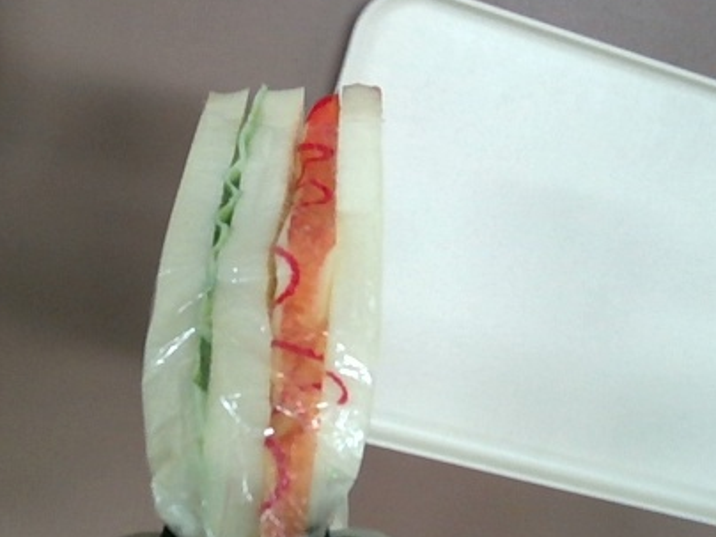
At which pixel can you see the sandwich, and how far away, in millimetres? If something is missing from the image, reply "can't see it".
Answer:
(268, 371), 127 millimetres
